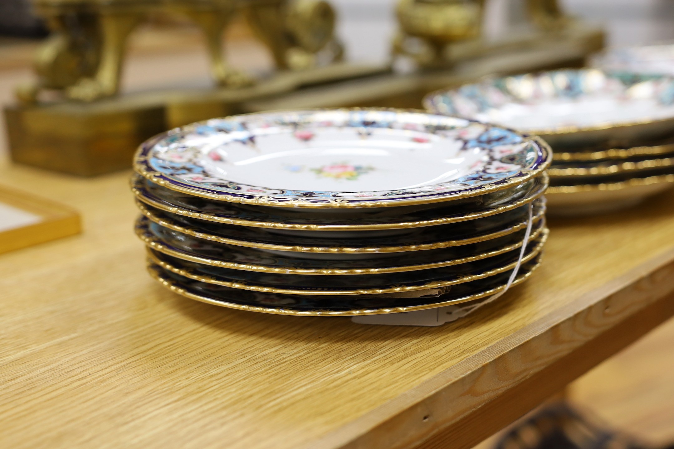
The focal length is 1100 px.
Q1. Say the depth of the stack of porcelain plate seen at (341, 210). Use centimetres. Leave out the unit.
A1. 59.2

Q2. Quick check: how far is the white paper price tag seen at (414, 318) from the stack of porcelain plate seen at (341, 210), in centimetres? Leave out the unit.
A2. 8.3

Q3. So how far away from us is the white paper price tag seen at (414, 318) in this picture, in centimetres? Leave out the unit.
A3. 63.0

